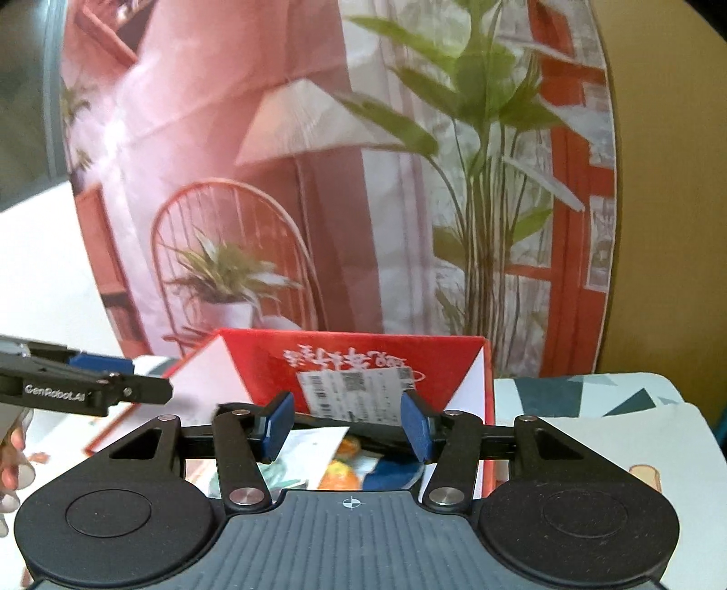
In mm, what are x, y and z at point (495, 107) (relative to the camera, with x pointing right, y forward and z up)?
(205, 372, 290)

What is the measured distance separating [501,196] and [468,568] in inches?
19.15

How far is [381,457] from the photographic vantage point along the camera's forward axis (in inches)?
11.61

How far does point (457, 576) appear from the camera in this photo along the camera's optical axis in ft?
0.121

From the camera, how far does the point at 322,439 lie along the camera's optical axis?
0.280 m

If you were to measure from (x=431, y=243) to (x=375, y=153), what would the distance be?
0.162 meters

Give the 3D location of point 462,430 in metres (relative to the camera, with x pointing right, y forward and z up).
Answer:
(0.031, 0.084, -0.030)

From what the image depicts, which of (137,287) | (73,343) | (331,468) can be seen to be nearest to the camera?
(331,468)

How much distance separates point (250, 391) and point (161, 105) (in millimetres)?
585

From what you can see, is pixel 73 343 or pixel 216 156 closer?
pixel 216 156

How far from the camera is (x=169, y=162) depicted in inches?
22.22

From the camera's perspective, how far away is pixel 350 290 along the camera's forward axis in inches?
23.10

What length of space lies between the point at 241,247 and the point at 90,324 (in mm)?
814

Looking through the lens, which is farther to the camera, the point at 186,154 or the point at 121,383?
the point at 186,154

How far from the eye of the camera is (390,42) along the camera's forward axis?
368 mm

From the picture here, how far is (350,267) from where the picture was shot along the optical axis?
564mm

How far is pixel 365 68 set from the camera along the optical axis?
1.307 ft

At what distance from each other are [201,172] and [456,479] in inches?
25.56

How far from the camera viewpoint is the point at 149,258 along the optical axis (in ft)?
2.276

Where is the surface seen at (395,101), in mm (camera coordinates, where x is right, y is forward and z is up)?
(69, 414, 308)

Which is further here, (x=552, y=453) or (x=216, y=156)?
(x=216, y=156)

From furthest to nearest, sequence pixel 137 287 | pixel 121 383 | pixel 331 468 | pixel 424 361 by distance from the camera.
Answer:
pixel 137 287 → pixel 424 361 → pixel 331 468 → pixel 121 383

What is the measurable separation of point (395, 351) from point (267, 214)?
1.189ft
